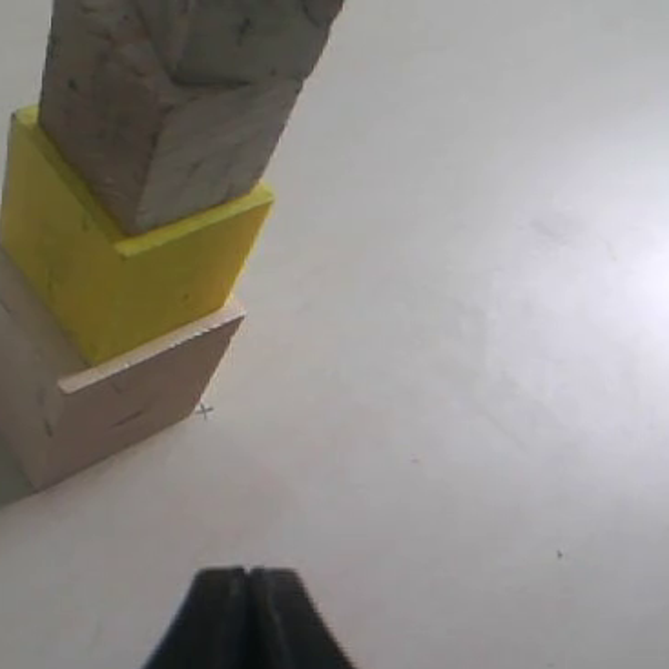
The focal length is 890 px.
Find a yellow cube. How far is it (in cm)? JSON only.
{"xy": [117, 290], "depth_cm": 26.7}
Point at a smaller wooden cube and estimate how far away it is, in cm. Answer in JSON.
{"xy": [64, 414], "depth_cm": 30.7}
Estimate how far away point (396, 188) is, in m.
0.519
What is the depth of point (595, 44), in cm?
66.2
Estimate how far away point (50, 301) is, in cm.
30.1
